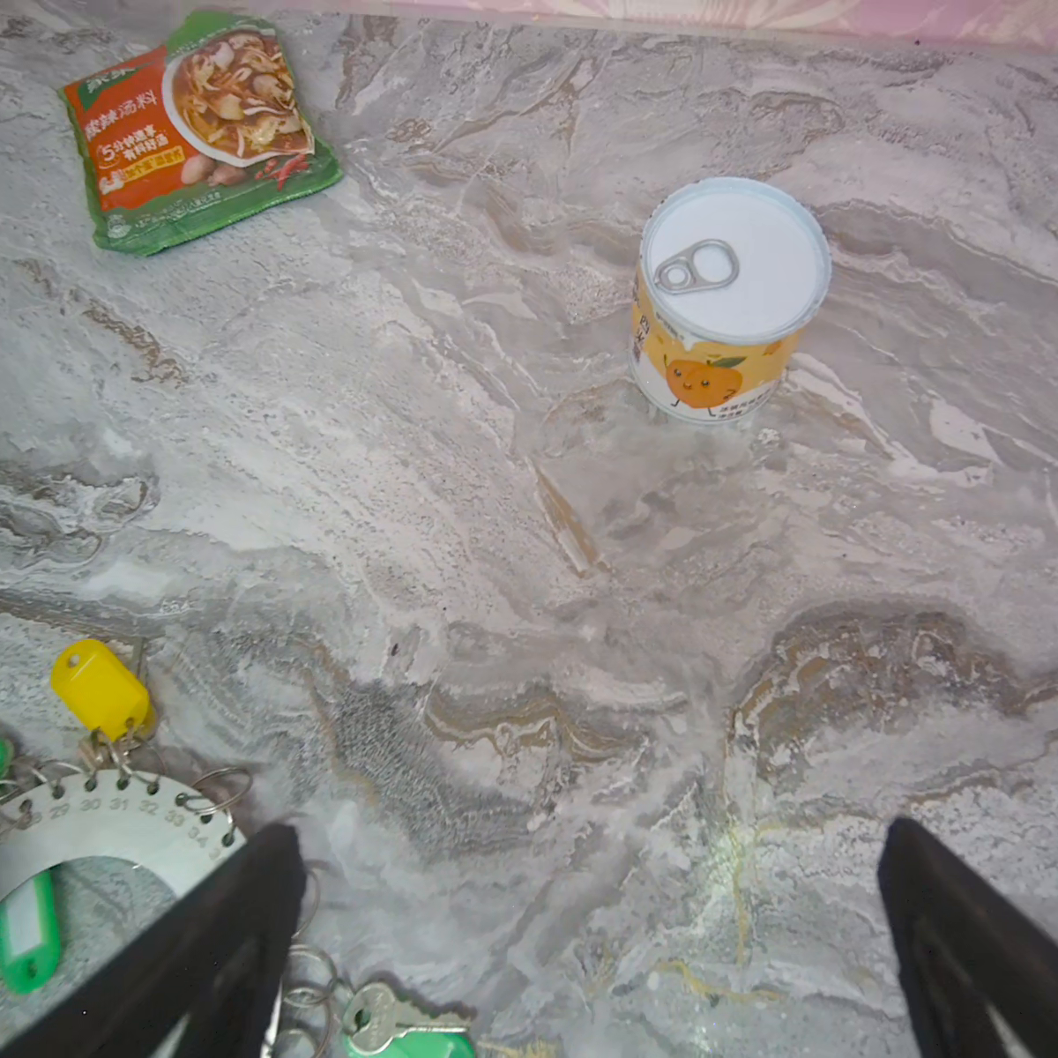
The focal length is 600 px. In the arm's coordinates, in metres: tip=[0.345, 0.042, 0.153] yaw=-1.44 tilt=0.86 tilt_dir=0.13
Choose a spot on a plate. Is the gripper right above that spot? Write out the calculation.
Plate: pixel (36, 852)
Where the gripper would land: (576, 809)
Error right in the picture: about -0.195 m
Error up in the picture: about -0.012 m
Picture right, in the arm's axes = (cos(yaw), sin(yaw)) = (cos(-1.44), sin(-1.44)) = (0.130, -0.991)
Picture up, in the arm's axes = (-sin(yaw), cos(yaw)) = (0.991, 0.130)
Move = error right * picture right + error up * picture up = -0.195 * (0.130, -0.991) + (-0.012) * (0.991, 0.130) = (-0.037, 0.192) m
Goal = tip + move = (0.345, 0.042) + (-0.037, 0.192) = (0.308, 0.234) m
Length of the move = sqrt((-0.037)^2 + 0.192^2) = 0.196 m
Lined up (within 0.02 m)? 0.196 >= 0.02, so no
